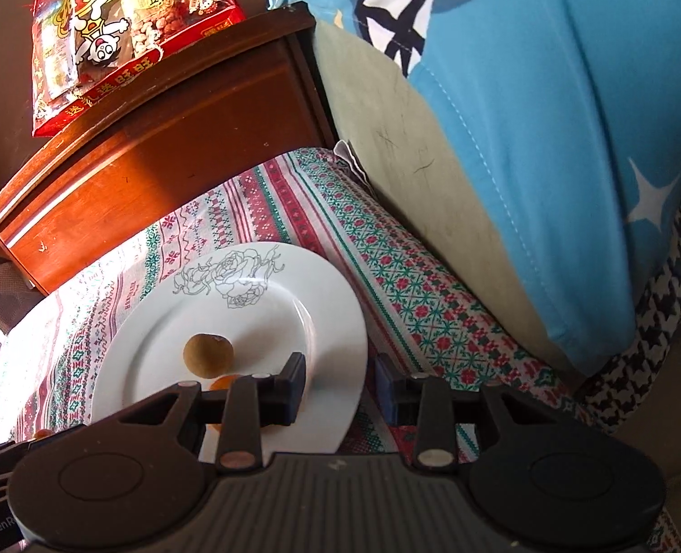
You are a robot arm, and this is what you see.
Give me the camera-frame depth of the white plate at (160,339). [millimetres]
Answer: Somewhere near 226 mm.
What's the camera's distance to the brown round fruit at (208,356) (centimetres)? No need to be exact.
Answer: Roughly 18 cm from the viewpoint.
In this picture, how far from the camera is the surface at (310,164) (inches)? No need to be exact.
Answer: Close to 13 in.
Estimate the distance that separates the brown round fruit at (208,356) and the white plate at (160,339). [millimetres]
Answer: 75 mm or so.
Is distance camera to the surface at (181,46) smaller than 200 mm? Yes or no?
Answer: no
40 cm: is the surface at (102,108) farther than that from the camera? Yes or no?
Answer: no
